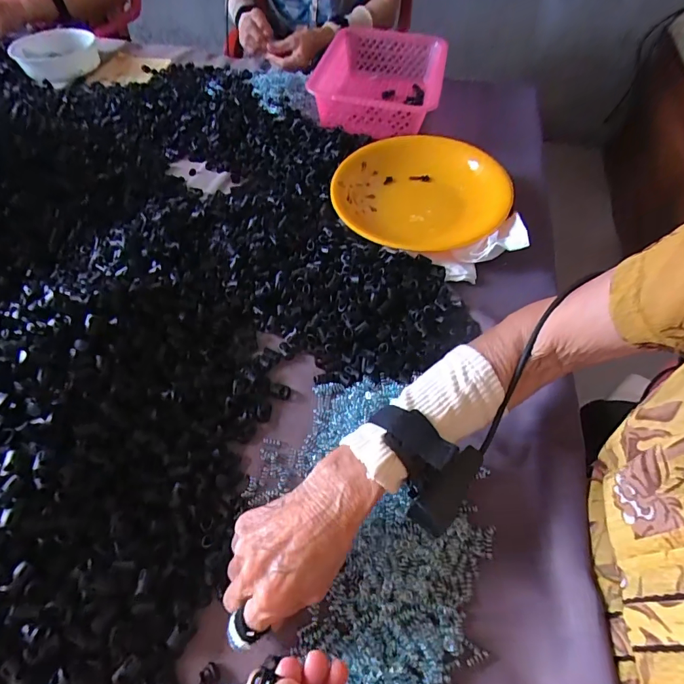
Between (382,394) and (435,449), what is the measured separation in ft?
0.433

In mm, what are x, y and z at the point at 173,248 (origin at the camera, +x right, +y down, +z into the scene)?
(-206, -114, 520)

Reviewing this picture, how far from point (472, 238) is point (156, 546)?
0.479 m

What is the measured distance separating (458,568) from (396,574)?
5.3 centimetres

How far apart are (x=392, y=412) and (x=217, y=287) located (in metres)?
0.269

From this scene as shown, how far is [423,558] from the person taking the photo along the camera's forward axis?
0.336 meters

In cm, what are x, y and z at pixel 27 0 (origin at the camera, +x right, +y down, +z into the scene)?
(-67.4, -73.3, 91.4)

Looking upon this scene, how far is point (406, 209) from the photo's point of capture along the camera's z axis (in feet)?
2.058

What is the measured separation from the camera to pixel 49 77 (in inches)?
33.62

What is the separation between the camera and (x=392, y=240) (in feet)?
1.812

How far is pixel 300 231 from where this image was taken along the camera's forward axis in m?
0.565

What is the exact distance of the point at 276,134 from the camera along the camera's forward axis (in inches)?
27.41

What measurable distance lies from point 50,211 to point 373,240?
1.381 ft

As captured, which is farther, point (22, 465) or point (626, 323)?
point (22, 465)

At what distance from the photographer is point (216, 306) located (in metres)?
0.480

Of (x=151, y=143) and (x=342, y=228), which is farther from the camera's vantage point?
(x=151, y=143)

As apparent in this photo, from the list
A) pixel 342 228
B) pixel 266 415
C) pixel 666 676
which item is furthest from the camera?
pixel 342 228

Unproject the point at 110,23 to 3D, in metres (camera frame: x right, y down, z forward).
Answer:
(-0.632, -0.868, 1.163)

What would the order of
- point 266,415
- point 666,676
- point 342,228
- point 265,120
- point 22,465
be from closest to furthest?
point 666,676 → point 22,465 → point 266,415 → point 342,228 → point 265,120

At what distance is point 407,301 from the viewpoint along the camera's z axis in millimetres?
499

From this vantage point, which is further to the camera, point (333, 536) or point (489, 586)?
point (489, 586)

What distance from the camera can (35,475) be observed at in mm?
310

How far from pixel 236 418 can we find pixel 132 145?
21.78 inches
